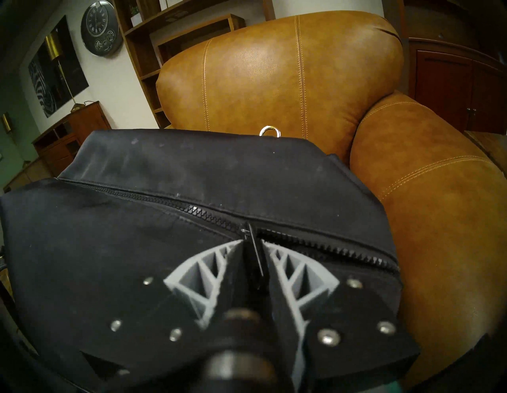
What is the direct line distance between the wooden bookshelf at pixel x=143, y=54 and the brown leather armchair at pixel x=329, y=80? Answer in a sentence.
The actual distance between the wooden bookshelf at pixel x=143, y=54 and the brown leather armchair at pixel x=329, y=80 is close to 1.692 m.

